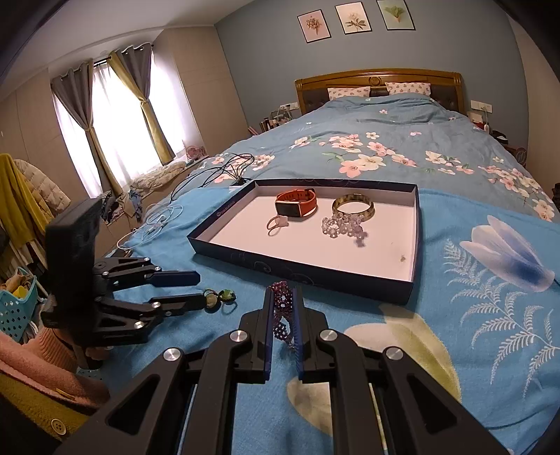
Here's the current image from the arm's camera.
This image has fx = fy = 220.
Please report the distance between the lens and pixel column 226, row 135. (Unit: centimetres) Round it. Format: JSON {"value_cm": 251}
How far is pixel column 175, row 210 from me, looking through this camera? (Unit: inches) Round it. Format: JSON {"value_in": 19}
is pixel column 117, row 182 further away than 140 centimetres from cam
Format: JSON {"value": true}
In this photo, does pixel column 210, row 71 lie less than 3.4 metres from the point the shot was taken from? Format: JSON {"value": true}
